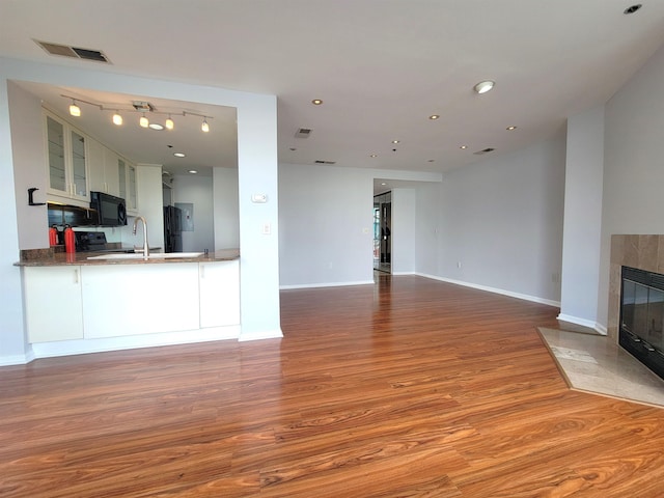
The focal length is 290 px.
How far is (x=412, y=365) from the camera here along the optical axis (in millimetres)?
2518

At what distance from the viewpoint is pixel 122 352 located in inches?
111

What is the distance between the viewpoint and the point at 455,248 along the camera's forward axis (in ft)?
21.7

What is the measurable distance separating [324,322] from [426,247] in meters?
4.72

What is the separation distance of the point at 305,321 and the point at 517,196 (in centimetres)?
434

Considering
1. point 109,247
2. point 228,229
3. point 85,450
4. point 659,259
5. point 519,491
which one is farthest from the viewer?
point 228,229

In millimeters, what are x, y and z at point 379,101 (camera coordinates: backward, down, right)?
(-3217, -1656, 529)

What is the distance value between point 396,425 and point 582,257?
3.48 meters

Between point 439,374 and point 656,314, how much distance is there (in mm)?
1882

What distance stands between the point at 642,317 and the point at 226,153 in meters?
5.58

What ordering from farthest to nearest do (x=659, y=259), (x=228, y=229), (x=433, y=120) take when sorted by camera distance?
(x=228, y=229), (x=433, y=120), (x=659, y=259)

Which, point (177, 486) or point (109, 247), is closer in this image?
point (177, 486)

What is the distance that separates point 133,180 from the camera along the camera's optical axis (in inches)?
208

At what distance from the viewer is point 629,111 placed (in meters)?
2.86

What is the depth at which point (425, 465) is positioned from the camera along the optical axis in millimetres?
1425

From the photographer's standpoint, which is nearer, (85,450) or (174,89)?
(85,450)

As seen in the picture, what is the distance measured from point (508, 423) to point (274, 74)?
10.7ft

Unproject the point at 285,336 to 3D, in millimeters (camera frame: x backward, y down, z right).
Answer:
(-3268, 998, -525)

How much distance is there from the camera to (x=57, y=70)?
8.34ft

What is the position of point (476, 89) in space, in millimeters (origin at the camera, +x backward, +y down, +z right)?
(-2930, -1625, 1477)

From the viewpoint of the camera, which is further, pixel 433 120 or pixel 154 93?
pixel 433 120

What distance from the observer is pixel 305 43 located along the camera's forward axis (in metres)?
2.23

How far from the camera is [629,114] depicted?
2.86 meters
